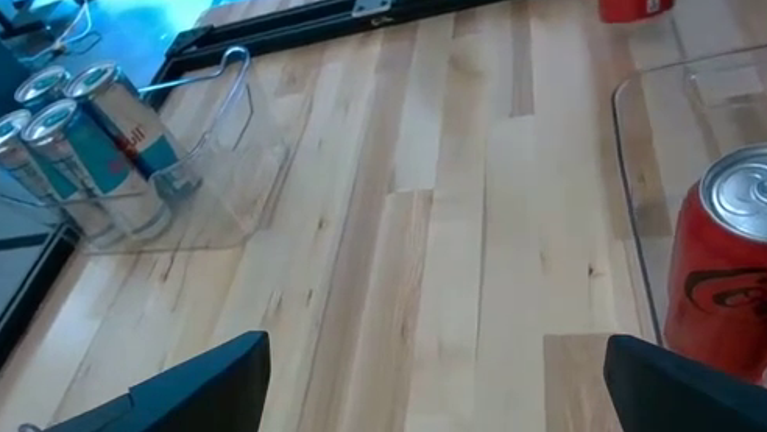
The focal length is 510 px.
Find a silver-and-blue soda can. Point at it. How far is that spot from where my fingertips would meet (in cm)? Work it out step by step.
Where the fingertips would meet: at (440, 360), depth ≈ 11.0 cm
Silver-and-blue soda can: at (102, 88), depth ≈ 44.7 cm
Forward = object depth - fingertip depth = 44.7 - 11.0 = 33.7 cm
Right of the fingertips ≈ -27.0 cm
Down from the fingertips ≈ -18.3 cm
Distance = √(forward² + right² + down²) = √(33.7² + (-27.0)² + (-18.3)²) = 46.9 cm
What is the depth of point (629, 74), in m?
0.46
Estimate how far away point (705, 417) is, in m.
0.08
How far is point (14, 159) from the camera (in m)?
0.44
